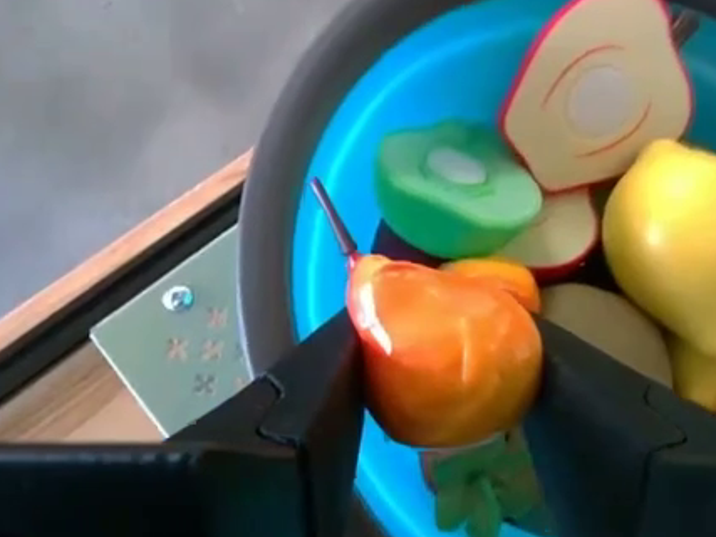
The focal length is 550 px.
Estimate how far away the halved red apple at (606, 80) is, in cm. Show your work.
Actual span ≈ 5.3 cm
Edge pixels: (508, 141), (672, 40)
Span in pixels = √((672 - 508)² + (141 - 40)²) = 193 px
Depth = focal length · actual span / span in pixels = 550 · 5.3 / 193 = 15.1 cm
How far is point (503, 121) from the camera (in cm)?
16.0
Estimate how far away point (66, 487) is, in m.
0.04
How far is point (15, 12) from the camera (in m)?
1.39
